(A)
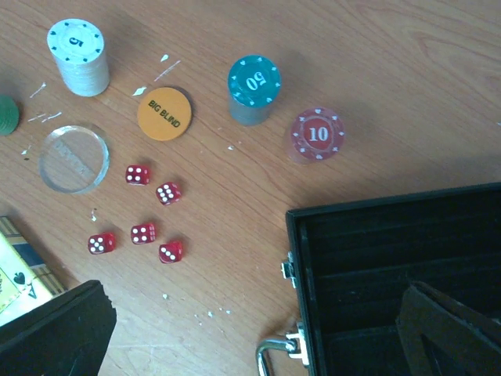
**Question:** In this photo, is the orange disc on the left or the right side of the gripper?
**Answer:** left

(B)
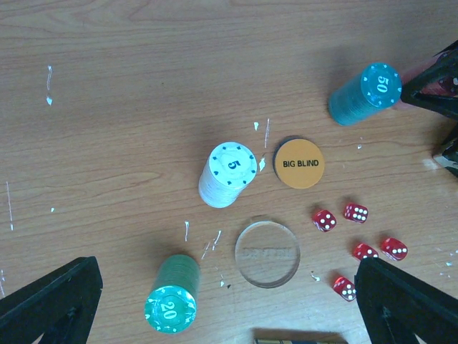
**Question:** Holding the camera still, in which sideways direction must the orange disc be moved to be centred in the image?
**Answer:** left

